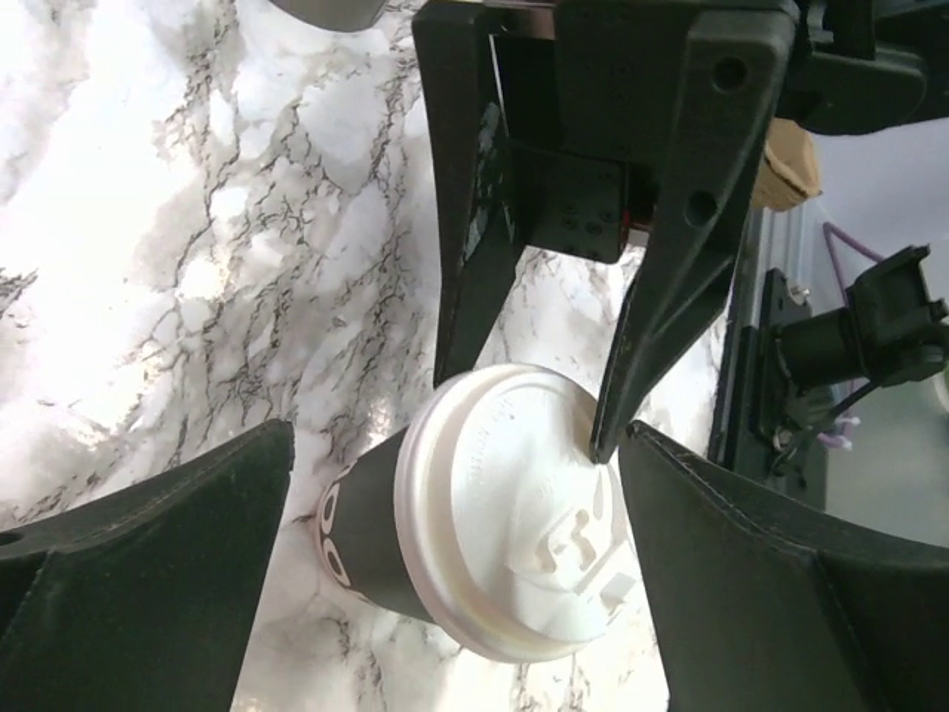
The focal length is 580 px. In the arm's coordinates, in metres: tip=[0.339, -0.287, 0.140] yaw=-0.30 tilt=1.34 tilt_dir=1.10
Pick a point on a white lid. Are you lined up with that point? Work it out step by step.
White lid: pixel (515, 540)
Going straight down, the gripper lands at: (442, 441)
Gap right in the picture ≈ 0.021 m
Gap up in the picture ≈ -0.024 m
Picture right, in the arm's axes = (cos(yaw), sin(yaw)) = (cos(-0.30), sin(-0.30)) = (0.955, -0.296)
Picture up, in the arm's axes = (-sin(yaw), cos(yaw)) = (0.296, 0.955)
Move = gap right × picture right + gap up × picture up = 0.021 × (0.955, -0.296) + (-0.024) × (0.296, 0.955) = (0.013, -0.029) m
New position = tip + move = (0.339, -0.287) + (0.013, -0.029) = (0.352, -0.316) m
Length of the move = √(0.013² + (-0.029)²) = 0.032 m
Lined up (within 0.02 m)? 0.032 ≥ 0.02, so no
